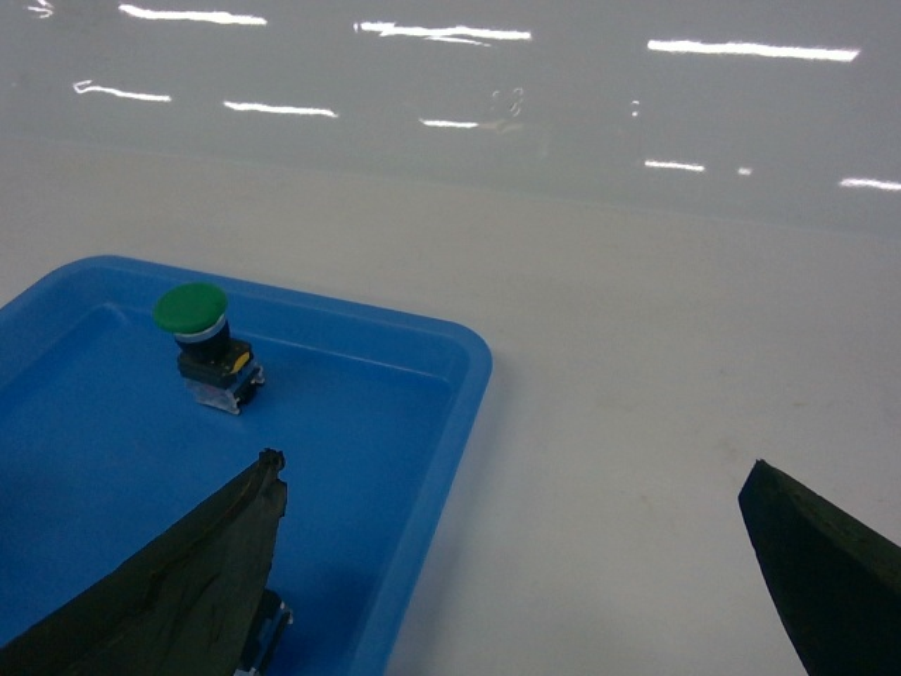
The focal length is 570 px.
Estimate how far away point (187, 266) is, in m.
0.453
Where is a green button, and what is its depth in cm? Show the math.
Position in the image: (194, 306)
Edges: (155, 308), (225, 308)
Size in the image = 225 − 155 = 70 px
Physical size ≈ 3.8 cm
Depth = focal length × physical size / size in the image = 570 × 3.8 / 70 = 30.9 cm
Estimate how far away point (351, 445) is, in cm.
32.5
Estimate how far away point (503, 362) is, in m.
0.372
